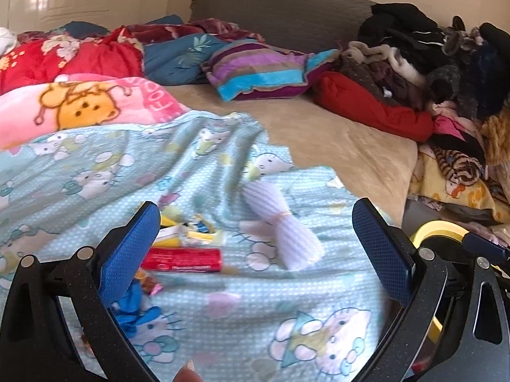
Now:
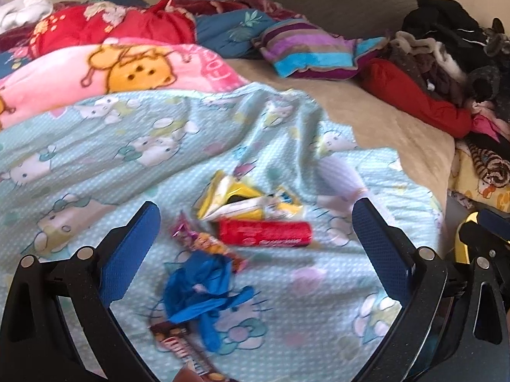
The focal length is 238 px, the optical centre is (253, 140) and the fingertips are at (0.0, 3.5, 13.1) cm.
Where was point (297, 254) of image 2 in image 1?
[210, 279]
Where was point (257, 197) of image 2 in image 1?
[173, 226]
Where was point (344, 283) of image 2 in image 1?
[260, 308]
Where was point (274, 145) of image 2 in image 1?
[201, 173]
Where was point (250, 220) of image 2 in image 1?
[165, 248]
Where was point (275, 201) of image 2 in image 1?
[188, 229]
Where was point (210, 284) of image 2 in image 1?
[121, 303]
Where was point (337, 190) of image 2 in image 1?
[260, 214]
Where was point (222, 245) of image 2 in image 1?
[141, 270]
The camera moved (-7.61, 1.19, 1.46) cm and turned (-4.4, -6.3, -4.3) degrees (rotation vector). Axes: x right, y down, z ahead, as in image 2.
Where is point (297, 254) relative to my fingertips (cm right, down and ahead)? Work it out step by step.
Same point in image 1: (210, 279)
Lens distortion: too large to triangulate
Depth by eye ≈ 21.6 cm
Right of the camera ≈ 4.4 cm
Down from the camera ≈ 11.5 cm
Offset = (right, down, depth) - fingertips = (4.4, 11.5, 21.6) - (0.0, 3.5, 13.1) = (4.4, 8.0, 8.5) cm
Between the fingers? no
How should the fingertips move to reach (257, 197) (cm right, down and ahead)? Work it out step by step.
Same point in image 1: (173, 226)
Lens distortion: too large to triangulate
Depth by eye ≈ 25.3 cm
Right of the camera ≈ 0.4 cm
Down from the camera ≈ 6.3 cm
Offset = (right, down, depth) - fingertips = (0.4, 6.3, 25.3) - (0.0, 3.5, 13.1) = (0.4, 2.8, 12.2) cm
Between the fingers? no
